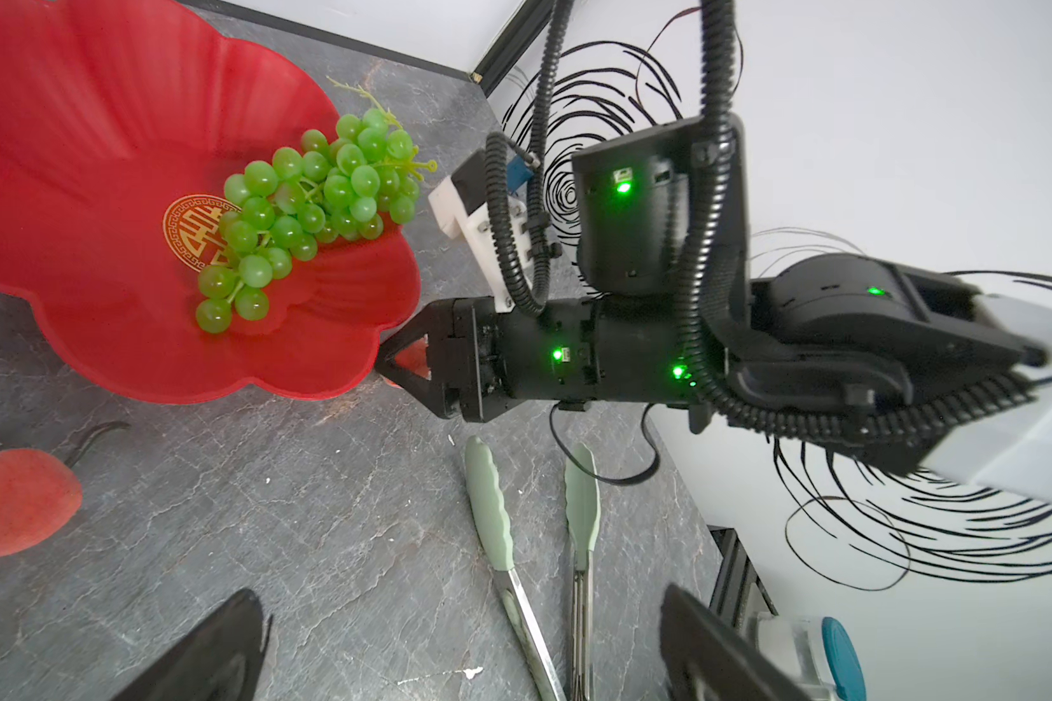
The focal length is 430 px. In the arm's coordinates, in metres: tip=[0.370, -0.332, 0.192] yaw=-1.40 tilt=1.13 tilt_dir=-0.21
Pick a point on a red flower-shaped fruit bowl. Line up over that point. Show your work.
Red flower-shaped fruit bowl: pixel (55, 174)
Going straight down, the gripper lands at: (237, 623)
Error right in the image ≈ -0.143 m
Error up in the image ≈ 0.194 m
Image right, in the arm's axes = (cos(yaw), sin(yaw)) = (cos(-1.40), sin(-1.40)) = (0.170, -0.985)
Image up, in the arm's axes = (-sin(yaw), cos(yaw)) = (0.985, 0.170)
Move = error right × image right + error up × image up = -0.143 × (0.170, -0.985) + 0.194 × (0.985, 0.170) = (0.167, 0.174) m
Target = tip + move = (0.370, -0.332) + (0.167, 0.174) = (0.537, -0.158) m
Distance to move = √(0.167² + 0.174²) = 0.241 m
Lined up already (within 0.02 m)? 0.241 ≥ 0.02, so no
